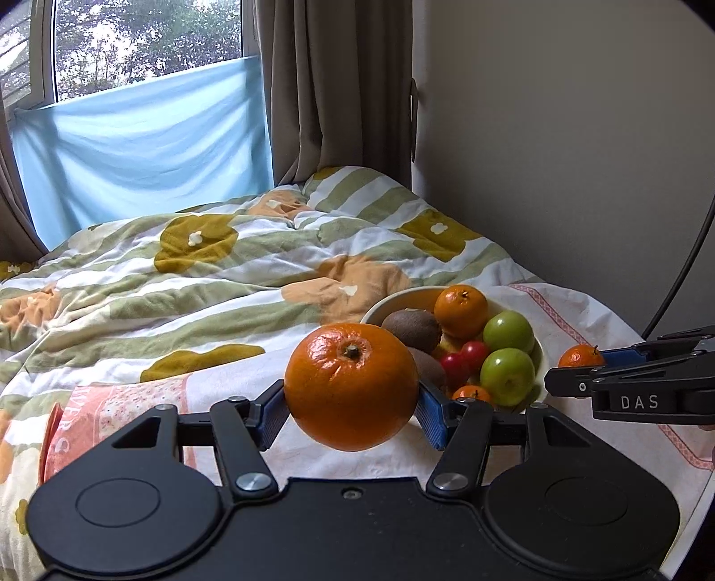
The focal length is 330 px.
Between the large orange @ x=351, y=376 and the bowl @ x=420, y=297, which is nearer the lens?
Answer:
large orange
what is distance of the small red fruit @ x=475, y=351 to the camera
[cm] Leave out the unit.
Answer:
30.0
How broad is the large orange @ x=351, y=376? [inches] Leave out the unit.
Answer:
2.0
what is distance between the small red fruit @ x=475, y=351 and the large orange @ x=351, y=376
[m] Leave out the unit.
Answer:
0.219
